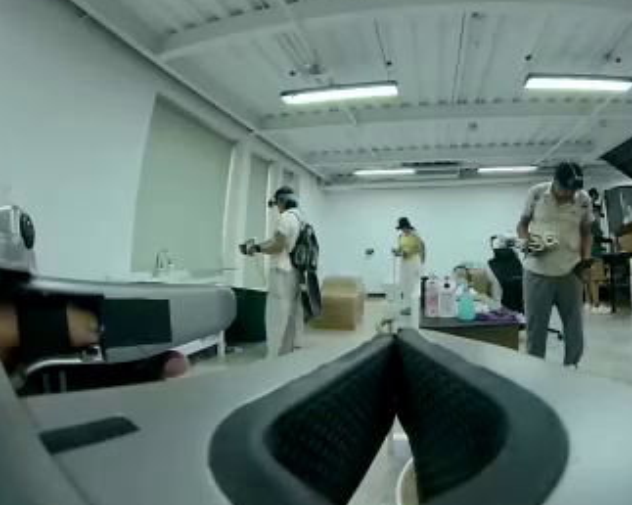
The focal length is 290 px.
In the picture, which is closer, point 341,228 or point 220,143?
point 220,143

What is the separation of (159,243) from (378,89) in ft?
8.650

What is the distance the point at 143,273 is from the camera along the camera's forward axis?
2.789 meters

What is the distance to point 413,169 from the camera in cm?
497.2

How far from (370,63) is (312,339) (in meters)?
3.189

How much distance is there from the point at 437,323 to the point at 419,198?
4.347 m

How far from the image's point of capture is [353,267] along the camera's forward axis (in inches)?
226.26

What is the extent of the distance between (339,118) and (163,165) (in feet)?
7.091

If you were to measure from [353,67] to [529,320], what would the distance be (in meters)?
2.797

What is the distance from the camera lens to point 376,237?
5562 mm

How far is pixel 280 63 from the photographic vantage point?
260.8cm

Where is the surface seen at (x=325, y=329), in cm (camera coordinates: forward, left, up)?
(414.2, -11.2, -105.5)

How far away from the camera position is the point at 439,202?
5092mm

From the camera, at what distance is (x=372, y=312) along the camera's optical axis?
4.945 m

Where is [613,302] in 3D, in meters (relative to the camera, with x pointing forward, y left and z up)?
(2.880, -4.013, -0.985)

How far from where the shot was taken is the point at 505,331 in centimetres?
119.4

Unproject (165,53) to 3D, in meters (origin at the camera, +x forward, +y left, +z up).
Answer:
(2.216, 1.441, 1.632)

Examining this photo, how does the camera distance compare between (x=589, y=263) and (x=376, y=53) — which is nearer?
(x=589, y=263)

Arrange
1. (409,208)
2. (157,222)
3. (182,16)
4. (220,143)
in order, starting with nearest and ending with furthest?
(182,16) → (157,222) → (220,143) → (409,208)

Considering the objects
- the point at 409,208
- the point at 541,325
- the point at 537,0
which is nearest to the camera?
the point at 537,0

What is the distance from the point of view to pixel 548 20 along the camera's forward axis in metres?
1.379

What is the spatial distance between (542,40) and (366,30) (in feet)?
5.360
